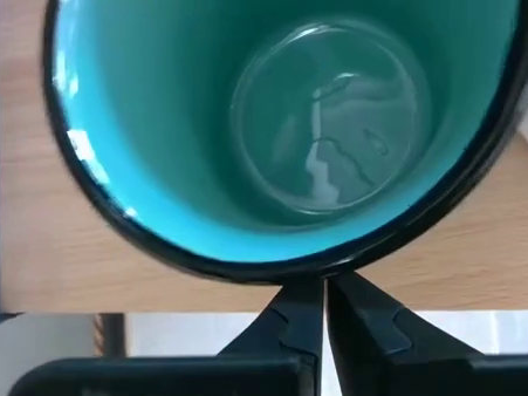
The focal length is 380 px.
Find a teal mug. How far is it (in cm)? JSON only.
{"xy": [280, 129], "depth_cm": 14.9}
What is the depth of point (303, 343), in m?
0.062
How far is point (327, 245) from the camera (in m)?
0.080
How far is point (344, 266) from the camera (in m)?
0.079
